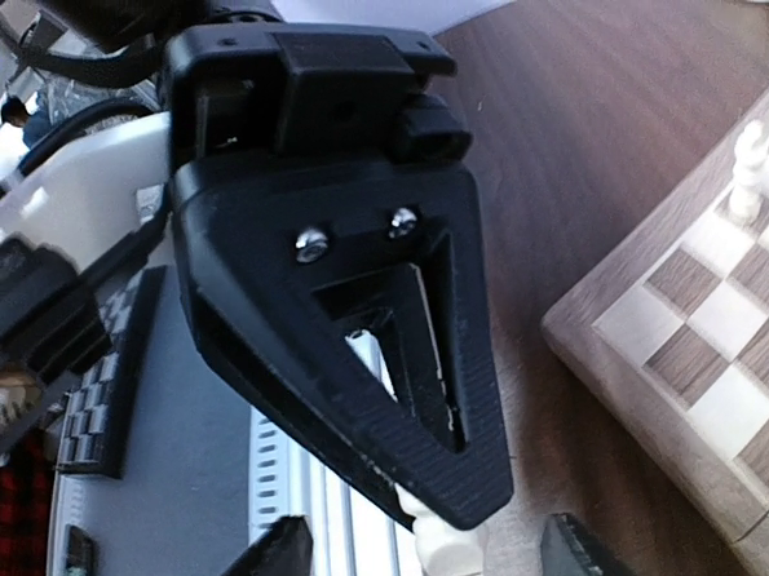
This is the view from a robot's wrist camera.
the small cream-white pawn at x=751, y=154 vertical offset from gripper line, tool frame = up: 3.5 inches
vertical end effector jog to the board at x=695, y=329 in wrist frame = up: 0.3 inches
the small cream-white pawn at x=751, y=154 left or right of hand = right
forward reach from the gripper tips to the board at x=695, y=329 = 3.6 inches
